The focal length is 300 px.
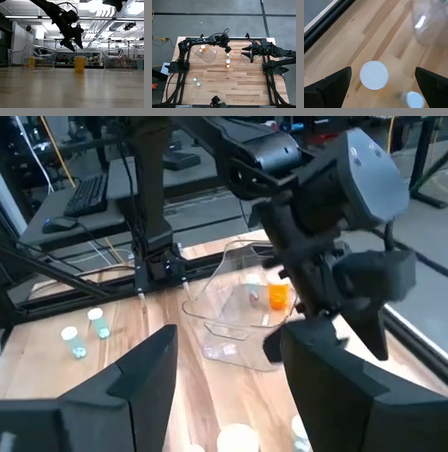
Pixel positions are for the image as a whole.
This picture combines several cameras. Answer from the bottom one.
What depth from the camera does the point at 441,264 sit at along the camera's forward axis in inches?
81.73

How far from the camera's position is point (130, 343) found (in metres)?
0.576

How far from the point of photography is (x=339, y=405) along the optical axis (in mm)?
70

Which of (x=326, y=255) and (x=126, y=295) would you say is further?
(x=126, y=295)

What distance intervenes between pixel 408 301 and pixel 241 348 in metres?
1.659

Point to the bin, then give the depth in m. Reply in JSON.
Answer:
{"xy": [226, 326], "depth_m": 0.581}

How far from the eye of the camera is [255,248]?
661 millimetres

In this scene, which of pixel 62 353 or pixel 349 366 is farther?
pixel 62 353

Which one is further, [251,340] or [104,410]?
[251,340]

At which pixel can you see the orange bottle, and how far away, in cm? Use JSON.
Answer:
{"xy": [277, 293], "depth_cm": 58.7}

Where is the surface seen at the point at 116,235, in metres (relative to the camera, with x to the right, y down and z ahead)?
(-0.369, -0.164, 1.003)

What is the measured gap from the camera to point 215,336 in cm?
56.3

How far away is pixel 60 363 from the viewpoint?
0.552m

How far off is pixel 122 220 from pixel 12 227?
2535mm

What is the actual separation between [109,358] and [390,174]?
1.681 ft

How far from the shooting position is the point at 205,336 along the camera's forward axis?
0.567 m

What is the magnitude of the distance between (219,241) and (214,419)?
0.542 meters

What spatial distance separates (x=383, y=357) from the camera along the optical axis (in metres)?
0.333

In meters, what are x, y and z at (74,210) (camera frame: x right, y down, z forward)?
(-0.532, -0.263, 1.030)
